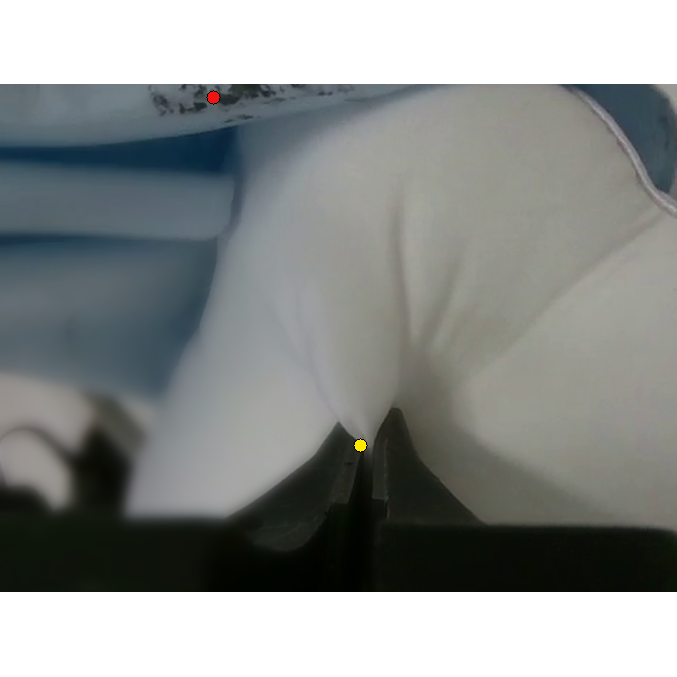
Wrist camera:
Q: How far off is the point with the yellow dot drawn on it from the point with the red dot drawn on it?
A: about 10.0 cm
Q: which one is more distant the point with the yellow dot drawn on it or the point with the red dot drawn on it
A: the point with the red dot drawn on it
